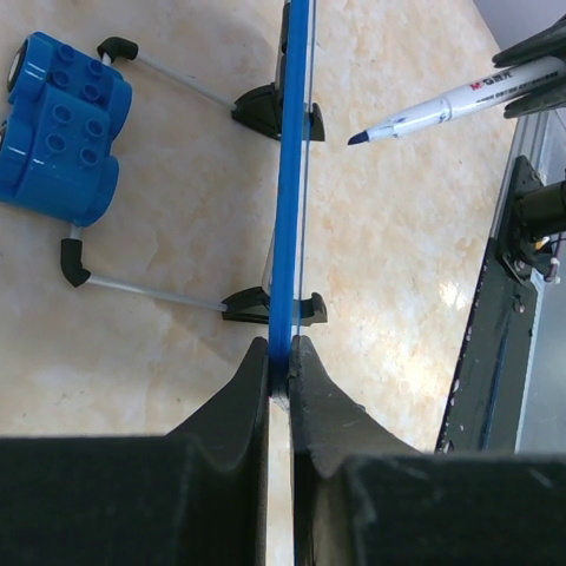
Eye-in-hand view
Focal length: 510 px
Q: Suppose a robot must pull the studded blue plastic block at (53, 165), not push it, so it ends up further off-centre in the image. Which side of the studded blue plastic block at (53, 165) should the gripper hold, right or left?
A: left
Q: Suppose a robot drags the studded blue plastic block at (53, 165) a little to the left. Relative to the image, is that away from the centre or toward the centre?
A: away from the centre
